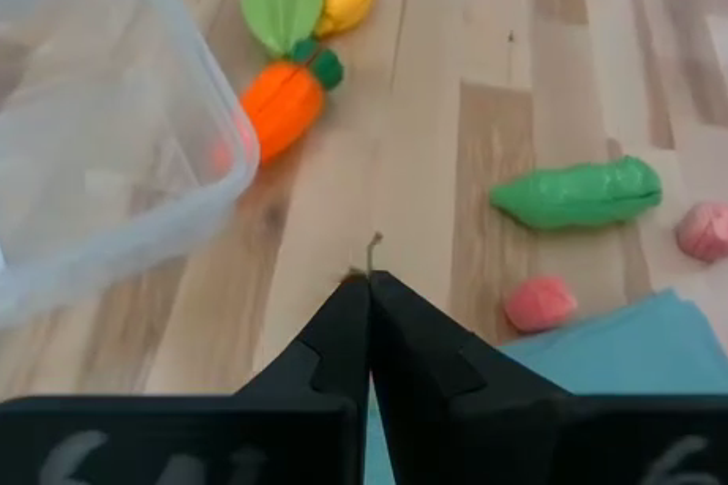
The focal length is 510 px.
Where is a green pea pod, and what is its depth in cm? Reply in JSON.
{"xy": [591, 193], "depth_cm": 25.8}
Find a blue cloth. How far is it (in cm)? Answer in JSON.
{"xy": [645, 349], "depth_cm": 22.6}
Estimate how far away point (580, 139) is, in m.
0.307
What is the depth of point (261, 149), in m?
0.261
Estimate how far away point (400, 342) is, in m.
0.077
